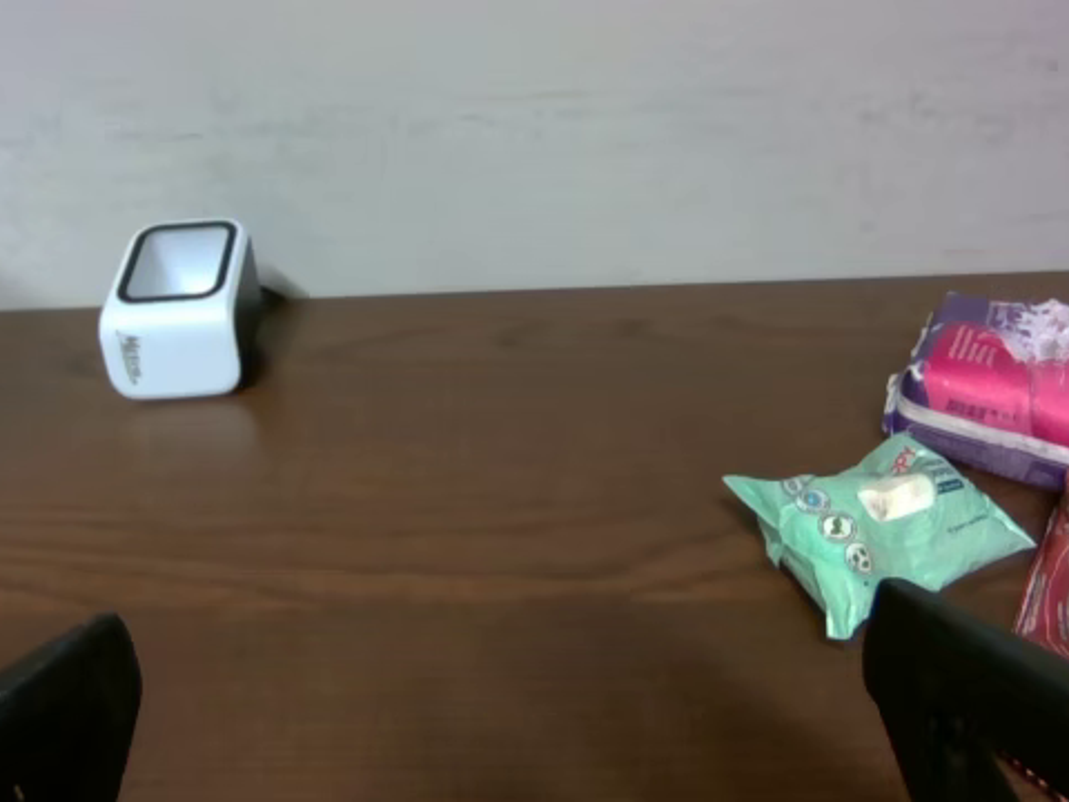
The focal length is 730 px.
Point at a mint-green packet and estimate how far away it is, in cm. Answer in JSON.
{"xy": [851, 526], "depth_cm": 30.0}
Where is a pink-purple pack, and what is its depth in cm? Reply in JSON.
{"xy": [1045, 390], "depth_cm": 35.1}
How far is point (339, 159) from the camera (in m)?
0.556
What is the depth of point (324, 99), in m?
0.533
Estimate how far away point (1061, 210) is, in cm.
56.9
